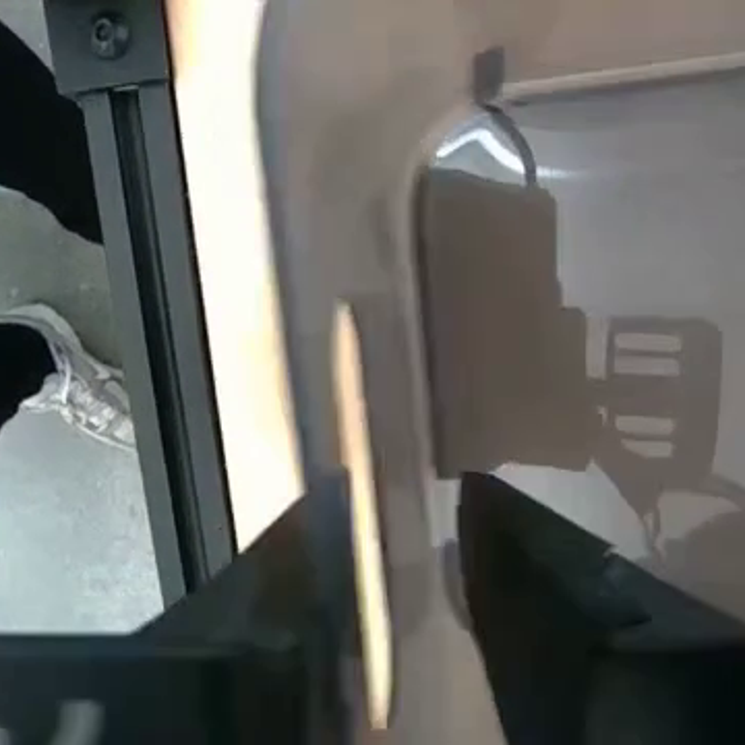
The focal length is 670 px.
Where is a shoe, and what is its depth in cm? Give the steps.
Position in the image: (85, 394)
Endpoints: (39, 411), (90, 357)
Span in the image = sqrt((90 - 39)^2 + (411 - 357)^2) = 74 px
Real span ≈ 10.1 cm
Distance from the camera = focal length * real span / span in the image = 670 * 10.1 / 74 = 91.4 cm
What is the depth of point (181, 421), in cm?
15.8
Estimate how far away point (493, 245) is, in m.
0.136
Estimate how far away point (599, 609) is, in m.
0.063
